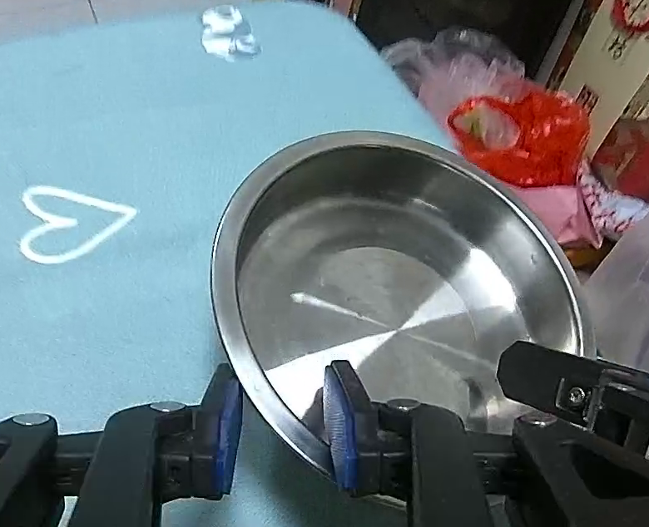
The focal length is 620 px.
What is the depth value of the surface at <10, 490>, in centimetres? about 7.0 centimeters
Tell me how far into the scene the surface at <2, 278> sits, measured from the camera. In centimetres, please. about 21.8 centimeters
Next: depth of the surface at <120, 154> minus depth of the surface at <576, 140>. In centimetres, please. about -53.8 centimeters
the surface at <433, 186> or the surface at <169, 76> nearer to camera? the surface at <433, 186>
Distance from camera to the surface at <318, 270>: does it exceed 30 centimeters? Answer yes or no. no
